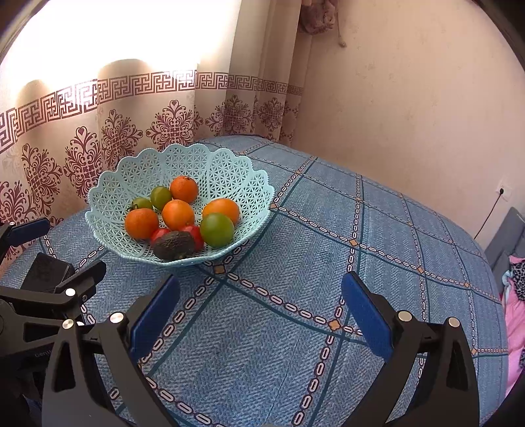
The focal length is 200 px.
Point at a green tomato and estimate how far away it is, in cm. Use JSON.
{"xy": [216, 226], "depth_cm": 18.9}
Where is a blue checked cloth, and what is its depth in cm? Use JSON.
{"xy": [261, 341], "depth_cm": 14.8}
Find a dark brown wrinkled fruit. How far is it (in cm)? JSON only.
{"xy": [176, 245], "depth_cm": 15.7}
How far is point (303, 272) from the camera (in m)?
0.214
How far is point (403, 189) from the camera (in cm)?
98.4
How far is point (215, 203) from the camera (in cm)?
22.2
